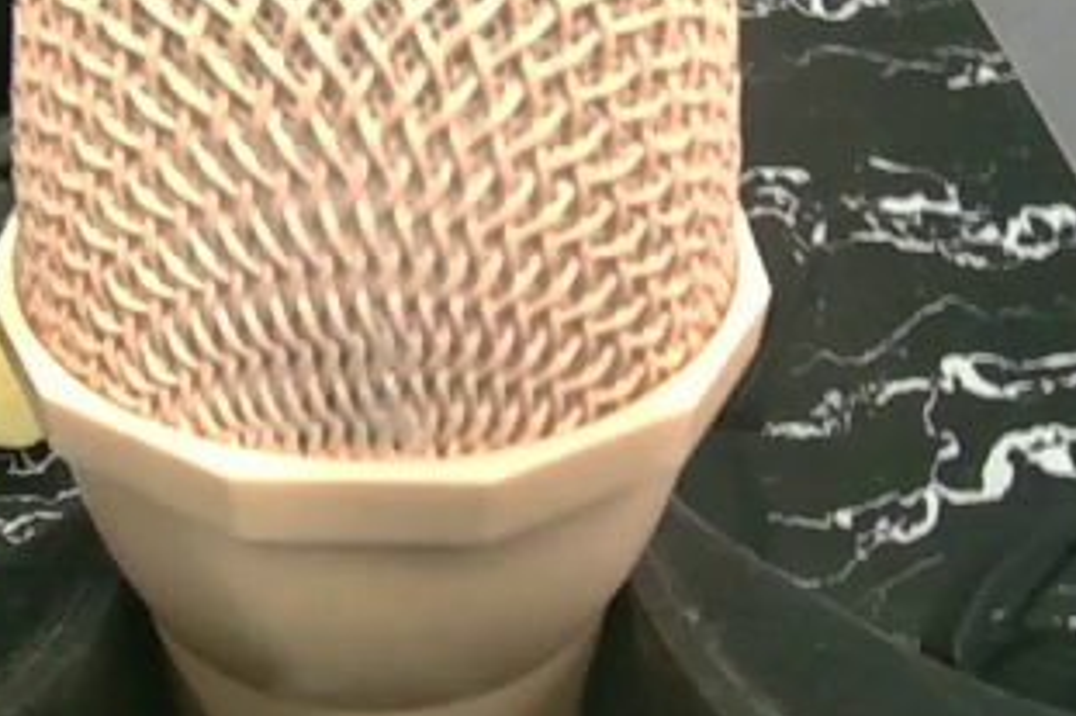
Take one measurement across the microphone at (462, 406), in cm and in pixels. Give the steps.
Physical size ≈ 4.4 cm
Endpoints: (36, 406), (714, 406)
Size in the image = 714 − 36 = 678 px
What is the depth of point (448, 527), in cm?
8.3
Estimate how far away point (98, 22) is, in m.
0.078
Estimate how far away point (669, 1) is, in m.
0.082
